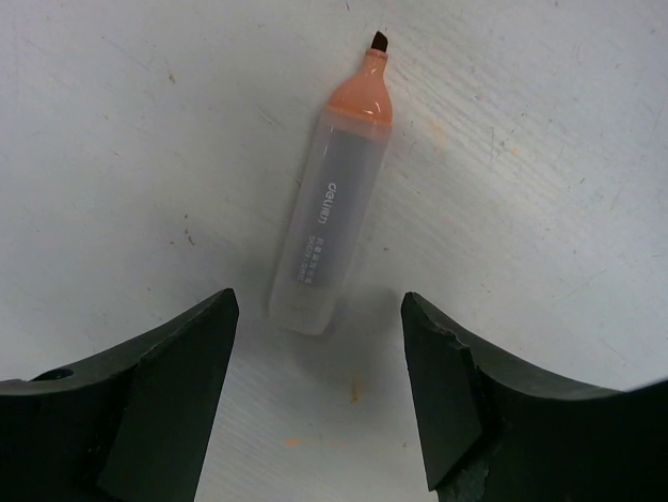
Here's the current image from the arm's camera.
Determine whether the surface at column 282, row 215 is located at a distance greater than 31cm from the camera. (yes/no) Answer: no
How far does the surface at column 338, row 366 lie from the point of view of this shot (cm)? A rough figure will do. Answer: 17cm
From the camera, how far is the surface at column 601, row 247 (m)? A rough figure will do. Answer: 0.15m
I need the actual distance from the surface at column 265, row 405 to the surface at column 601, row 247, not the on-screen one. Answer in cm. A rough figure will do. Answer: 14cm
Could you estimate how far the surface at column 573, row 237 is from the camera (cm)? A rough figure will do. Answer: 15cm
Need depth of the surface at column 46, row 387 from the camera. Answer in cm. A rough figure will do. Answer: 6cm
